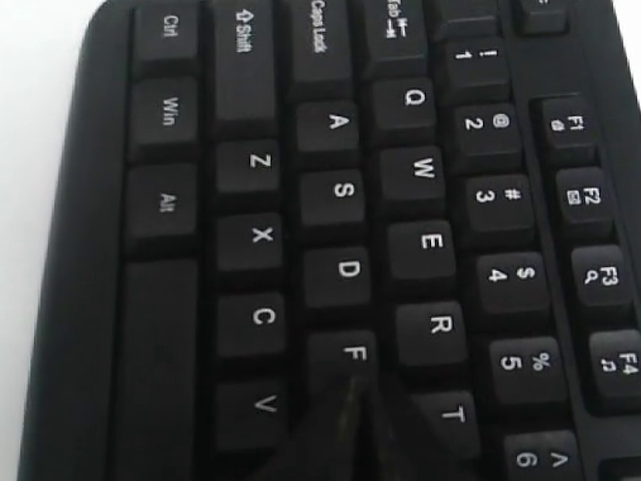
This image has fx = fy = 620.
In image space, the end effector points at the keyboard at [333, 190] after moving up.
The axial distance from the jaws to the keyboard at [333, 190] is 0.04 metres.
